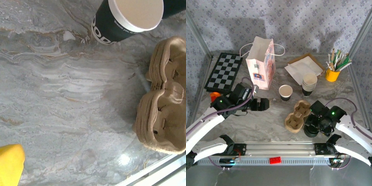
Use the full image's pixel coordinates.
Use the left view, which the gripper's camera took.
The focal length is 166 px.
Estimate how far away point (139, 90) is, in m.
0.354
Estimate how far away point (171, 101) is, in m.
0.300
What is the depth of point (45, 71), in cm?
27.3
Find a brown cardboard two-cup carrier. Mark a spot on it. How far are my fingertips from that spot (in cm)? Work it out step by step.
Where the fingertips would meet: at (106, 154), depth ≈ 9.3 cm
Brown cardboard two-cup carrier: at (169, 104), depth ≈ 31.3 cm
Forward = object depth - fingertip depth = 31.3 - 9.3 = 22.0 cm
Right of the fingertips ≈ 12.3 cm
Down from the fingertips ≈ -1.0 cm
Distance = √(forward² + right² + down²) = √(22.0² + 12.3² + (-1.0)²) = 25.2 cm
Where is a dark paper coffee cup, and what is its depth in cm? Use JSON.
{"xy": [129, 13], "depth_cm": 21.7}
